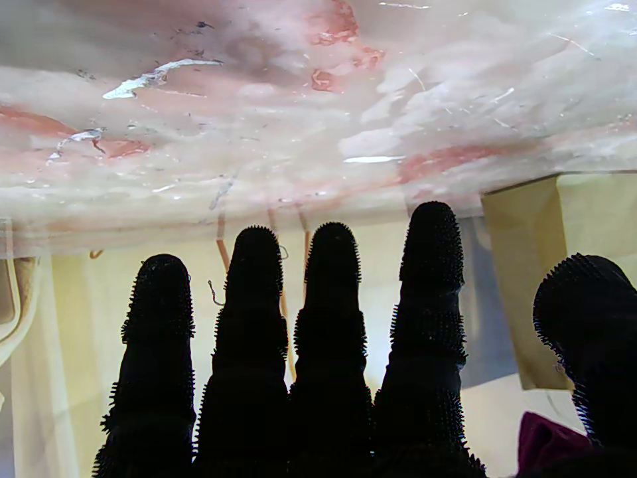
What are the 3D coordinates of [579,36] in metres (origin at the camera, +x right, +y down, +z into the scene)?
(0.092, -0.071, 0.126)

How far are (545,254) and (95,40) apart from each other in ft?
1.575

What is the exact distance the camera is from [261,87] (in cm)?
12.9

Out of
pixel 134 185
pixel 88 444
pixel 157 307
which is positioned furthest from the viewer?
pixel 88 444

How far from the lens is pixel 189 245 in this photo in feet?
1.853

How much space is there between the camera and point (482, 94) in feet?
0.536

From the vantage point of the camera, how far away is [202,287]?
1.890 ft

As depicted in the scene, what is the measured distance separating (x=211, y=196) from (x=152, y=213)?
2.53 inches

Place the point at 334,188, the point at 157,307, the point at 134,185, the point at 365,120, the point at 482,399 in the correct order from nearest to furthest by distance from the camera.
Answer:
the point at 157,307 < the point at 365,120 < the point at 134,185 < the point at 334,188 < the point at 482,399

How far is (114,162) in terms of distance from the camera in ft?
0.584

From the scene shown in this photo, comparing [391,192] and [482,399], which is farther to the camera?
[482,399]

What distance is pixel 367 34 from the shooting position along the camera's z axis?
0.355ft

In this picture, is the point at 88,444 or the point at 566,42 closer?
the point at 566,42

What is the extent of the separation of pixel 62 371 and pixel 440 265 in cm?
54.2

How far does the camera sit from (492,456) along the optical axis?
839 millimetres

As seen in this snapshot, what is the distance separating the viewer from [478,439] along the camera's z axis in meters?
0.821

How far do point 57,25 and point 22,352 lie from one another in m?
0.512

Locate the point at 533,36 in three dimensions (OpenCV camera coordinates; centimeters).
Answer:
(7.3, -6.9, 12.2)

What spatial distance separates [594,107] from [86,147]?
26.3cm

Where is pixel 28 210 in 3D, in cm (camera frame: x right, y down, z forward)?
(-18.8, -1.8, 23.7)

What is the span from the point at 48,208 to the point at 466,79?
0.260m

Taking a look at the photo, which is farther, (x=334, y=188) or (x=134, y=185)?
(x=334, y=188)

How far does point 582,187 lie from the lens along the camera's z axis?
1.384 feet
